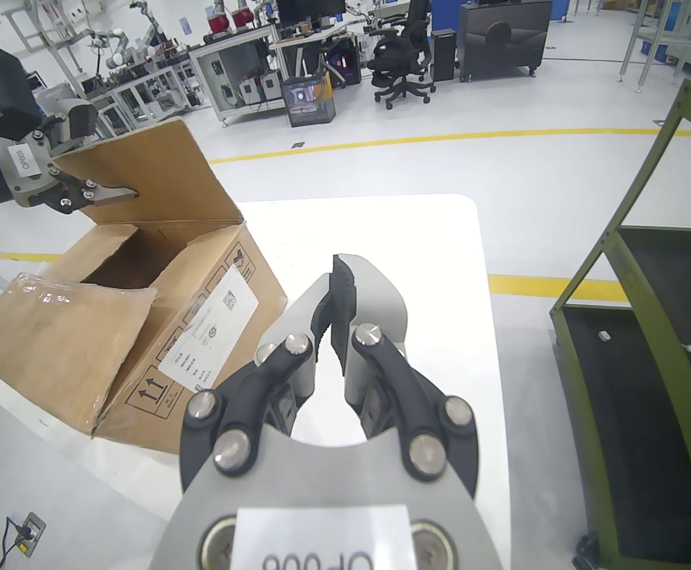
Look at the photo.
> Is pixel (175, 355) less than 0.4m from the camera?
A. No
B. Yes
B
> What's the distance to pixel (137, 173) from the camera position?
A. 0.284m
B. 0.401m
A
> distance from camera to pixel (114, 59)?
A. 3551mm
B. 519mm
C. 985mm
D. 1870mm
A
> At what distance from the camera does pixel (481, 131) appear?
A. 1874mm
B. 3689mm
A
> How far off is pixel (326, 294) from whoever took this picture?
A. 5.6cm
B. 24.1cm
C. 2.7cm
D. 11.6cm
D
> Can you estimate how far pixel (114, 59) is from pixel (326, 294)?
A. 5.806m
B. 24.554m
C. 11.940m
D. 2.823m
A
